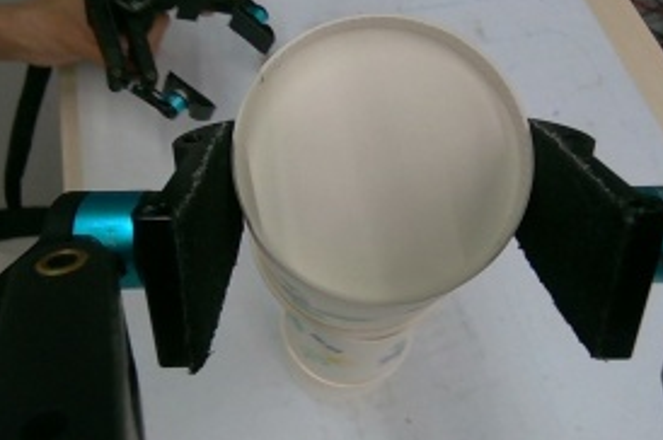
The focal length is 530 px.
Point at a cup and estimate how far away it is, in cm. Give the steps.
Position in the image: (383, 141)
Edges: (254, 87), (468, 279)
Size in pixels = sqrt((468 - 254)**2 + (279 - 87)**2) = 288 px
Real size ~ 5.3 cm
Depth = focal length * real size / size in pixels = 530 * 5.3 / 288 = 9.8 cm
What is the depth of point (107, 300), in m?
0.063
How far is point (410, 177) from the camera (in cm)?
9.8
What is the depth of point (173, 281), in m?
0.076
